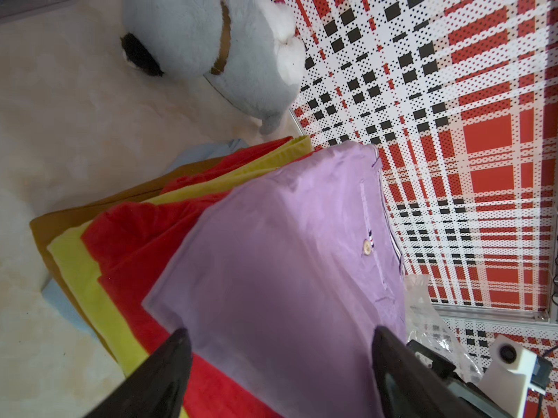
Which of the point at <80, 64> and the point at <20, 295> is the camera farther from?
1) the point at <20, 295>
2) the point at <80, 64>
2)
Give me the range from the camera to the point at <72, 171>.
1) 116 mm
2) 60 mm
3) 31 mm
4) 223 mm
4)
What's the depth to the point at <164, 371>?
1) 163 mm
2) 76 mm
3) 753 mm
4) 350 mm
2)
